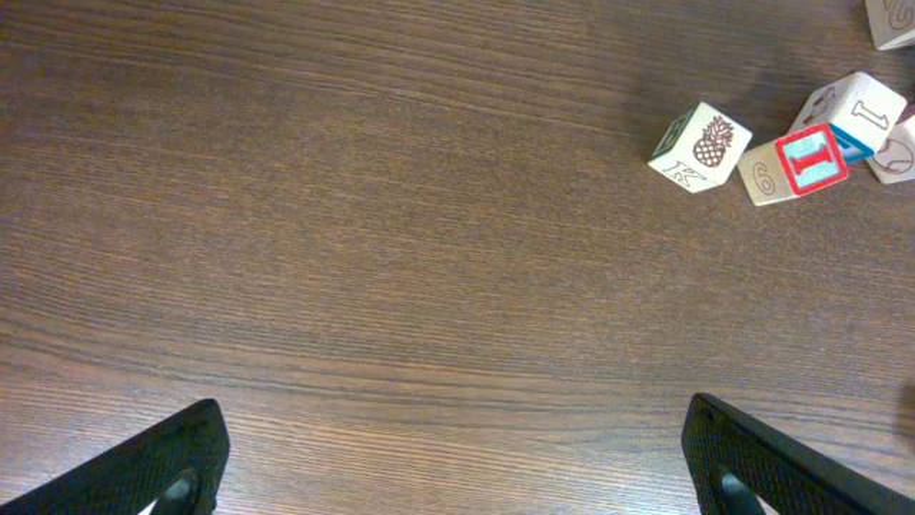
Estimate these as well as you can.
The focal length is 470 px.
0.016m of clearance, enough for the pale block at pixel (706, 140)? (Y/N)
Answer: N
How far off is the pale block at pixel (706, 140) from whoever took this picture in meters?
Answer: About 0.22m
